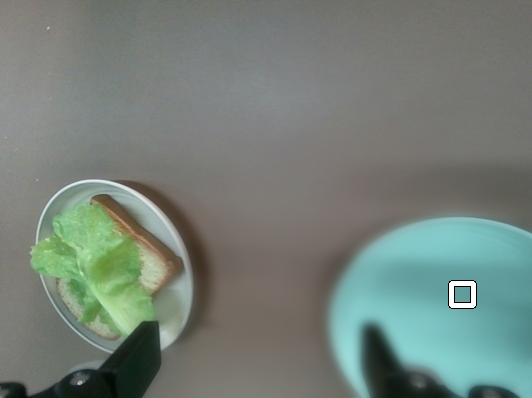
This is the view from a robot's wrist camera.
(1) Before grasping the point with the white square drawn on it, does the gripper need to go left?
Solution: Nope.
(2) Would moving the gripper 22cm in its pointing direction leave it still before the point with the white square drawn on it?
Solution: Nope.
